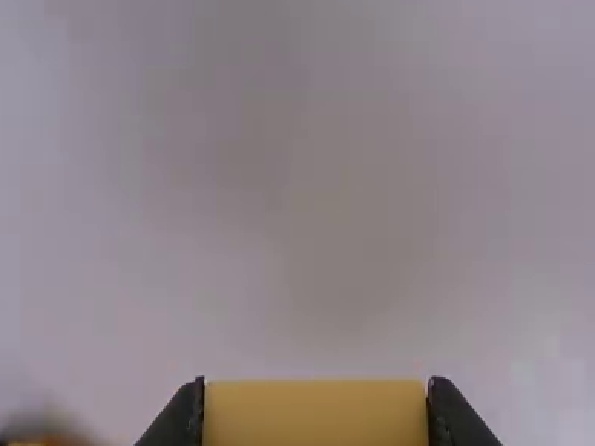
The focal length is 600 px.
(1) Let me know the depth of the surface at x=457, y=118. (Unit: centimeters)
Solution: approx. 13.4 cm
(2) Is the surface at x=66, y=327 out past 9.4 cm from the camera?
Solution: yep
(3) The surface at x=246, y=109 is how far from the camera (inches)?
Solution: approx. 5.4 in
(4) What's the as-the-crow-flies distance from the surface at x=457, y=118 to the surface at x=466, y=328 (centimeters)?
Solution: approx. 5.6 cm
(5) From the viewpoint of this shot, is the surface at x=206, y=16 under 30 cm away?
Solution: yep
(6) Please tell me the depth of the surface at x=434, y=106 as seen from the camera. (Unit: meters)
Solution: approx. 0.134 m
